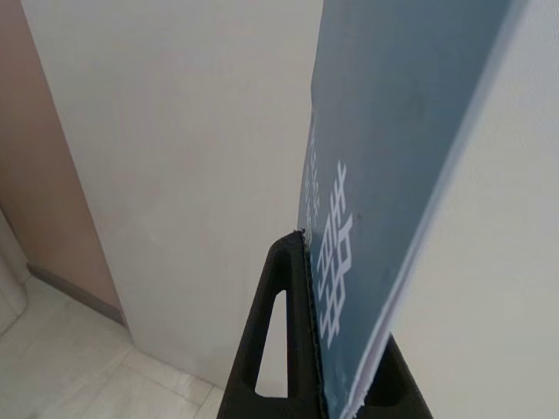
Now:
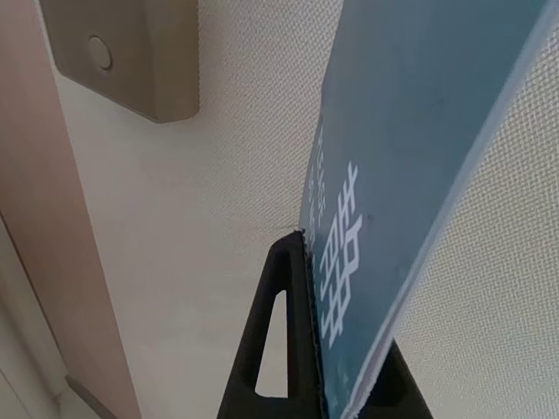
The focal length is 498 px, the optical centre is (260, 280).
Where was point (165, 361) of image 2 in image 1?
[99, 126]
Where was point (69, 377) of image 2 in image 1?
[30, 265]
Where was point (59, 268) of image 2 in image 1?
[3, 126]
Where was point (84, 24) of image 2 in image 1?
out of view
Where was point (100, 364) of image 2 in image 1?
[55, 224]
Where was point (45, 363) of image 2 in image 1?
[6, 247]
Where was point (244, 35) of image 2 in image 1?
out of view
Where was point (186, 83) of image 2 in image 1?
out of view
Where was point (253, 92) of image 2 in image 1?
out of view
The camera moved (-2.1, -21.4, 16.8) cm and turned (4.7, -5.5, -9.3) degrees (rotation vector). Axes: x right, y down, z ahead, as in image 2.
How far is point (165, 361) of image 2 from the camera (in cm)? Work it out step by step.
Same point in image 1: (99, 126)
Lens distortion: small
Corrected for the turn = (99, 126) rotated by (-4.7, 5.5, 9.3) degrees = (175, 154)
Disparity in y = 154 − 361 = -207 px
Pixels from centre = 154 − 280 = -126 px
Depth = (focal length × move down − pixels from centre × move ahead) ÷ disparity = (498 × (-21.4) − (-126) × 16.8) ÷ (-207) = (-10657.2 − (-2116.8)) ÷ (-207) = -8540.4 ÷ (-207) = 41.3 cm
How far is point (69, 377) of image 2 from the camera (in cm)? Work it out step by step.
Same point in image 1: (30, 265)
Lens distortion: small
Corrected for the turn = (30, 265) rotated by (-4.7, 5.5, 9.3) degrees = (88, 274)
Disparity in y = 274 − 377 = -103 px
Pixels from centre = 274 − 280 = -6 px
Depth = (focal length × move down − pixels from centre × move ahead) ÷ disparity = (498 × (-21.4) − (-6) × 16.8) ÷ (-103) = (-10657.2 − (-100.8)) ÷ (-103) = -10556.4 ÷ (-103) = 102.5 cm
